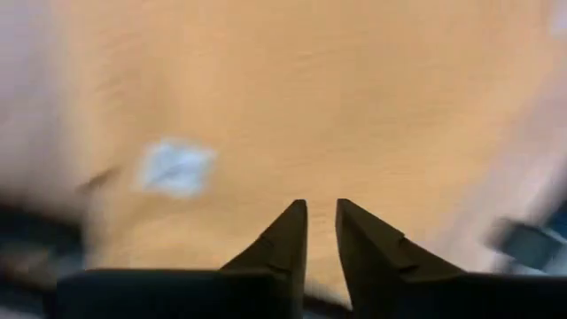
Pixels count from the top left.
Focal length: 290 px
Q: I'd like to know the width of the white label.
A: 1.7 inches
